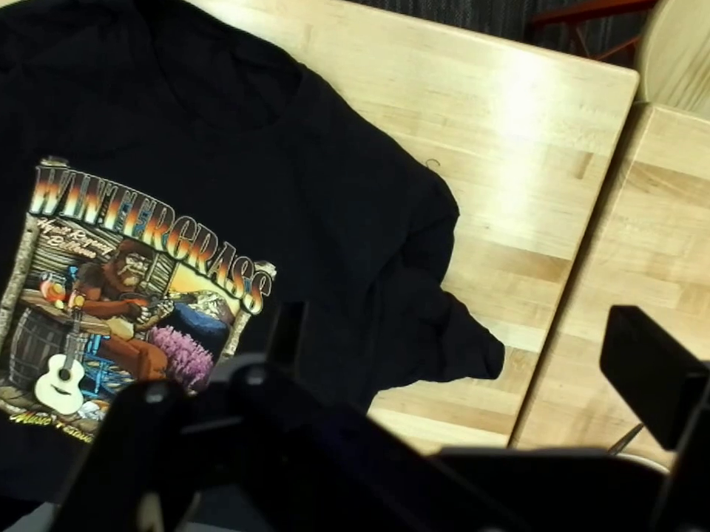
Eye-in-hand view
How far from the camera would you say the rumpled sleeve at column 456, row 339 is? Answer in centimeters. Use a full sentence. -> The rumpled sleeve at column 456, row 339 has a depth from the camera of 52.1 cm.
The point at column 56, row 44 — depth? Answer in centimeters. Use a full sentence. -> The point at column 56, row 44 appears at a camera distance of 49.0 cm.
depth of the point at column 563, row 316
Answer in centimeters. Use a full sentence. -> From where the picture was taken, the point at column 563, row 316 is about 56.0 cm away.
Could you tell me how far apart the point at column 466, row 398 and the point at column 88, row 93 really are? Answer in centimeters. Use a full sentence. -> The real-world distance between the point at column 466, row 398 and the point at column 88, row 93 is approximately 48.6 cm.
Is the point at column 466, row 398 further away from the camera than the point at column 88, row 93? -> Yes
